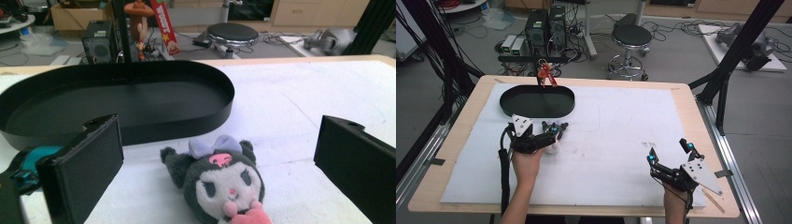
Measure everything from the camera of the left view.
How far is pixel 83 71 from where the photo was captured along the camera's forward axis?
0.318m

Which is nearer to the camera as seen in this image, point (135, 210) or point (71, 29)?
point (135, 210)

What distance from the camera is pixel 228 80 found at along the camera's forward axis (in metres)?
0.310

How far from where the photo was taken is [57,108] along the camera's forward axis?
277mm

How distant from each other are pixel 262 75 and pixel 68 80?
0.337 metres

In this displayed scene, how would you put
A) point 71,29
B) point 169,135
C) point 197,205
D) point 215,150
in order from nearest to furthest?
point 197,205, point 215,150, point 169,135, point 71,29

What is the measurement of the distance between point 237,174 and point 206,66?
0.738 feet

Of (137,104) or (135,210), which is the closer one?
(135,210)

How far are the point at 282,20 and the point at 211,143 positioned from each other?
2.929 meters

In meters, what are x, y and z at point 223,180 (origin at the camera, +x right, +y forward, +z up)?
(0.018, 0.146, -0.050)

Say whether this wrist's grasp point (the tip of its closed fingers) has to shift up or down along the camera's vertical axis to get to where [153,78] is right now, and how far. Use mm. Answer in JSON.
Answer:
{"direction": "up", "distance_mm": 64}

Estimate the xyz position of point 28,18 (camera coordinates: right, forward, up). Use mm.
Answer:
(-1835, 2180, 1015)

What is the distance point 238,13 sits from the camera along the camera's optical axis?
2.559 m

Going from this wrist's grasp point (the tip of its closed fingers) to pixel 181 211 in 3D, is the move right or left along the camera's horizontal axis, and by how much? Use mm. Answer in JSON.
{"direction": "left", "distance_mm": 24}

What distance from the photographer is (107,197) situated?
185mm

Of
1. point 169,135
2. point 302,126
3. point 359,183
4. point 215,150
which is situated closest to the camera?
point 359,183

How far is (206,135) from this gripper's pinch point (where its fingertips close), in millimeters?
143

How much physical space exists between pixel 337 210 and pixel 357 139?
0.162m

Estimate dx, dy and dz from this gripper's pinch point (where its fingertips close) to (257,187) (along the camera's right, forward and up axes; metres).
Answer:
(0.034, 0.036, -0.048)

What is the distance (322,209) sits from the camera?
0.189 m

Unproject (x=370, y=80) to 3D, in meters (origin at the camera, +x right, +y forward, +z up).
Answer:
(0.345, 0.403, 0.065)

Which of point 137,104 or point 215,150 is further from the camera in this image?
point 137,104

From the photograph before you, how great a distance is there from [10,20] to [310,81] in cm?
275.7

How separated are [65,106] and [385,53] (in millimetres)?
3320

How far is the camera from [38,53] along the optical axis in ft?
6.055

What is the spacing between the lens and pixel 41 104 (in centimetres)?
28.1

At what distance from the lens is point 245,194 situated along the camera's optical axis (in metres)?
0.144
